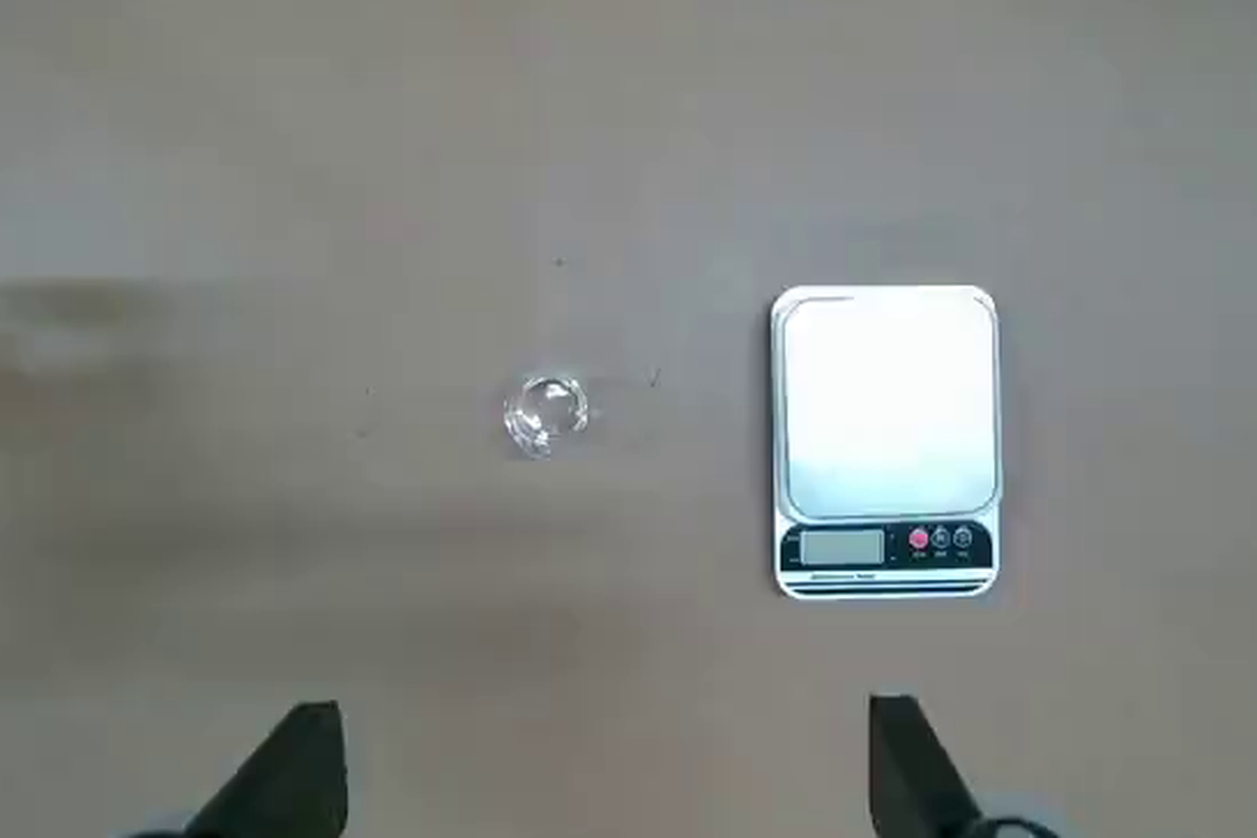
The scale at <887, 484> is approximately 14 cm in width.
